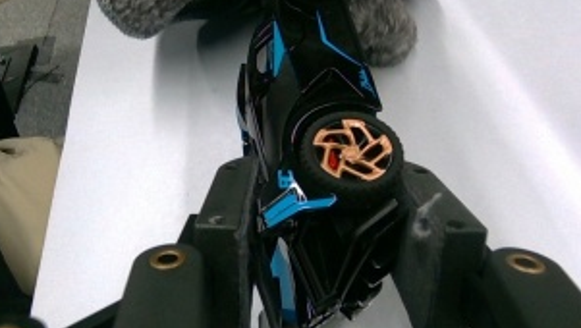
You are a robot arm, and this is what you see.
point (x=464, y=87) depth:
19.4 cm
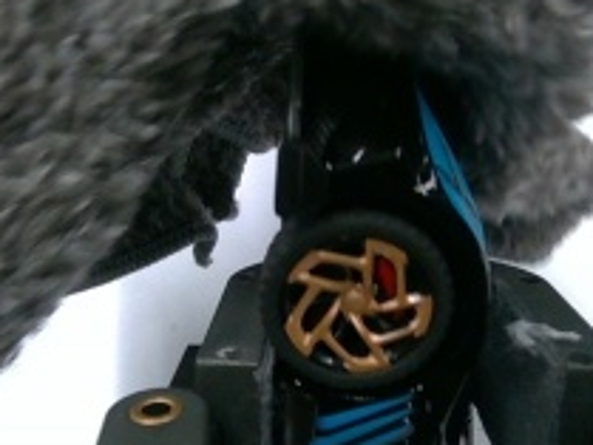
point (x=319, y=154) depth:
7.6 cm
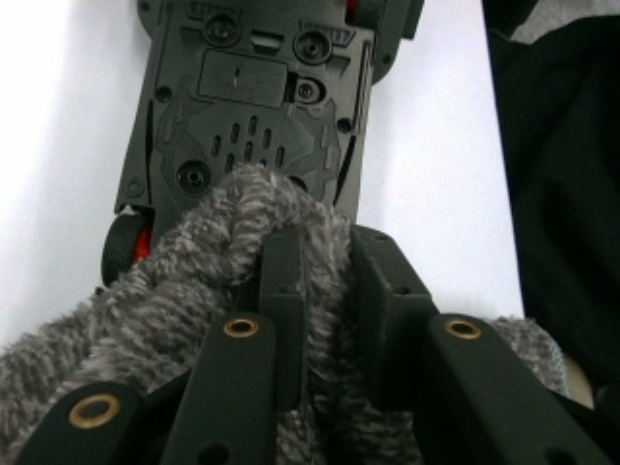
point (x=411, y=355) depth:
7.6 cm
